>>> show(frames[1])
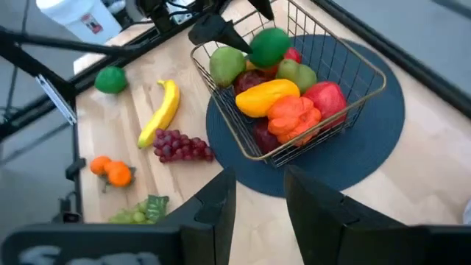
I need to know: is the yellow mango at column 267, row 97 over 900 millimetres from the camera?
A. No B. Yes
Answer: A
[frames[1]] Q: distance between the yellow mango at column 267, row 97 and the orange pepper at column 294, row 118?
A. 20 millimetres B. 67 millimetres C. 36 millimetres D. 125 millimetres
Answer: B
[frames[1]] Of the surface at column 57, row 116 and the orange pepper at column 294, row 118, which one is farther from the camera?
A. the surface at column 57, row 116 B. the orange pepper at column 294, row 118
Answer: A
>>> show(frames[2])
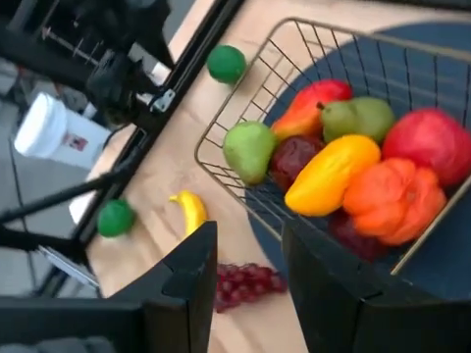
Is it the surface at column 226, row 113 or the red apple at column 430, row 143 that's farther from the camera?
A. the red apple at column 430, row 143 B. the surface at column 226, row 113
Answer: B
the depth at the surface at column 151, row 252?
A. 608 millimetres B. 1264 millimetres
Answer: A
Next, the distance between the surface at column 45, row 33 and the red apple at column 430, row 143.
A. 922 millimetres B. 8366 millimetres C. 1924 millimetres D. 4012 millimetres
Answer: D
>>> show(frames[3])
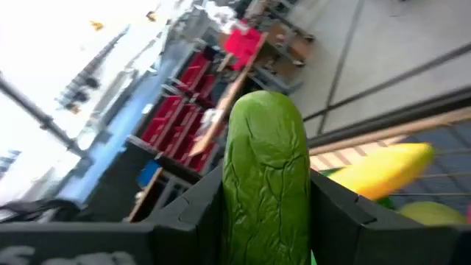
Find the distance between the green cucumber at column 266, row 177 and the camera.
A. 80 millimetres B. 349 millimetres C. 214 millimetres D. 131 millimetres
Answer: A
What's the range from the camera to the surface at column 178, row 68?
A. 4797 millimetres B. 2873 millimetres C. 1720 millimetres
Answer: A
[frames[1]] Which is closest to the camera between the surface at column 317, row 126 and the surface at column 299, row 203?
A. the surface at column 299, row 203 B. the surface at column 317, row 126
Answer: A
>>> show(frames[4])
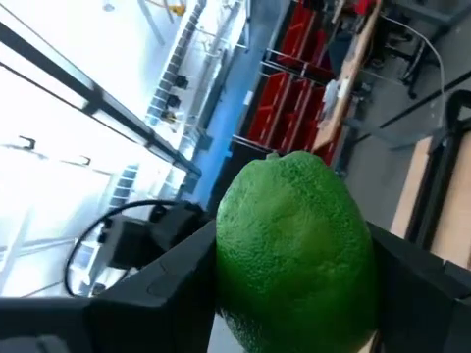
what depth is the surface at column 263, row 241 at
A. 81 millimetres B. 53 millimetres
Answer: A
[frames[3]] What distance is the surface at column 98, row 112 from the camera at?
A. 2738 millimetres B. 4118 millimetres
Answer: B
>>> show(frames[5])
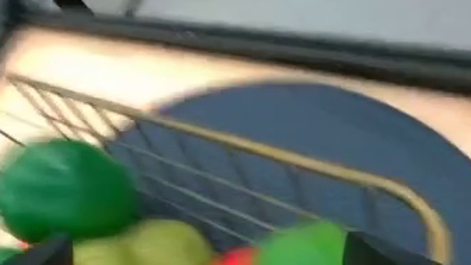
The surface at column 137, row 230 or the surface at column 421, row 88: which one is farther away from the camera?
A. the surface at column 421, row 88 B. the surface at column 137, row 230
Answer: A
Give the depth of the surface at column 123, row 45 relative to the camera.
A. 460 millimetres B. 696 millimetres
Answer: A
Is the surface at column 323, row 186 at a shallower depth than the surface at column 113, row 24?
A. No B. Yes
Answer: B
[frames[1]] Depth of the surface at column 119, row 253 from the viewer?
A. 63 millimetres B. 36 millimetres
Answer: B
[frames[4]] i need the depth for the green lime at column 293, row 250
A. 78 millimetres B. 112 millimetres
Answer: A
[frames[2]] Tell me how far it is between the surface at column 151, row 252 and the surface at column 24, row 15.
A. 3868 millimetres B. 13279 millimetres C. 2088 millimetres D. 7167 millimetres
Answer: A
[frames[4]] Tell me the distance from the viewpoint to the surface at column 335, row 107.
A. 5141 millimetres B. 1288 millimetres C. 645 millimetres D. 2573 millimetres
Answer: D
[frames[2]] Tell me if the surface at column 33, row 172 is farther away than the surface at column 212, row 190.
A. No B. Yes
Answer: B
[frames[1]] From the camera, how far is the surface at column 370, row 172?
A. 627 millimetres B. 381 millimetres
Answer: B
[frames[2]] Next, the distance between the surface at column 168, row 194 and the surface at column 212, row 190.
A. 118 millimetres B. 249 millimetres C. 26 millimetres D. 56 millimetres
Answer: A
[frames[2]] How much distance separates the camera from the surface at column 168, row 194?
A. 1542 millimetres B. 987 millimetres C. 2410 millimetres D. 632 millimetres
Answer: D
